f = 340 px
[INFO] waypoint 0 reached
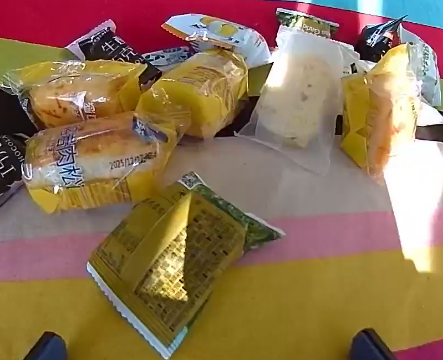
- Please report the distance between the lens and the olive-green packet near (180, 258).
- It's about 118 mm away.
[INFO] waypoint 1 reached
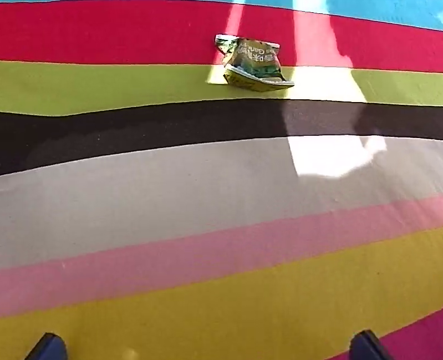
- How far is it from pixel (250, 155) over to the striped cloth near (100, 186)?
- I'd say 86 mm.
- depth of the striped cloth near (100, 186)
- 166 mm or so.
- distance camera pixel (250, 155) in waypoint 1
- Around 197 mm.
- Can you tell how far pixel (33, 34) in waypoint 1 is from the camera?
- Somewhere near 210 mm.
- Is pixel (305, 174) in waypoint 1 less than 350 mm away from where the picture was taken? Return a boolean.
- True
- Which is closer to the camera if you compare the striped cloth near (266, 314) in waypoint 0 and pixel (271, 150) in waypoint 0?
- The closer one is the striped cloth near (266, 314) in waypoint 0.
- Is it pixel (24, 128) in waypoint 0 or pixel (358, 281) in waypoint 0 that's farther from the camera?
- It's pixel (24, 128) in waypoint 0.
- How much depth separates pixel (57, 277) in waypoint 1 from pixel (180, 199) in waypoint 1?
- By about 39 mm.
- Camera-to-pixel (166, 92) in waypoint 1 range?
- Maybe 231 mm.
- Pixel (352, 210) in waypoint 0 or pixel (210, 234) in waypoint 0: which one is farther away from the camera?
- Pixel (352, 210) in waypoint 0, I'd say.
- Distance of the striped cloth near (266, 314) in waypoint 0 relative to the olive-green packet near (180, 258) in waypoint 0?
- Best guess: 38 mm.
